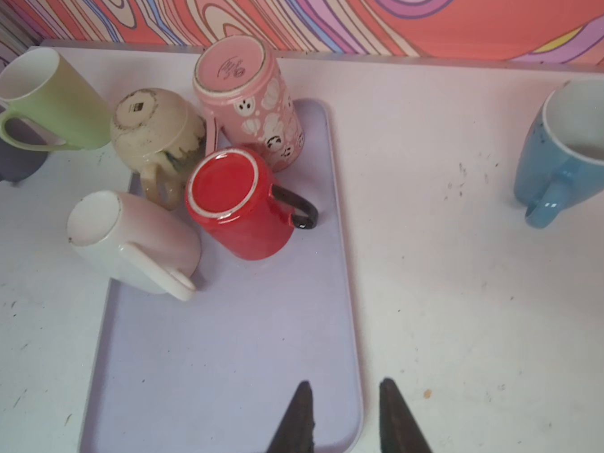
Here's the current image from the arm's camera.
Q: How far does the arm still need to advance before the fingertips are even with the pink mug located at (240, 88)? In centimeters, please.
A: The pink mug located at (240, 88): 23.7 cm.
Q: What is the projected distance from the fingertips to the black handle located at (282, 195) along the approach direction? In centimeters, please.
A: Still 20.4 cm.
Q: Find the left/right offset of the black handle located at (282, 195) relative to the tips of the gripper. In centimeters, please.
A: 5.2 cm left, more or less.
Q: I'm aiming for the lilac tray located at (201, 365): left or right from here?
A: Left for the lilac tray located at (201, 365).
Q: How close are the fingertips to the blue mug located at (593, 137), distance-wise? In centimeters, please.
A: 31.5 cm from the fingertips.
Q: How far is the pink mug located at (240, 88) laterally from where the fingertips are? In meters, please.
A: Close to 0.089 m left.
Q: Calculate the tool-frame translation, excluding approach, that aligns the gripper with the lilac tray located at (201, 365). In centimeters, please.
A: The gripper should go 13.7 cm left and 16.6 cm down.
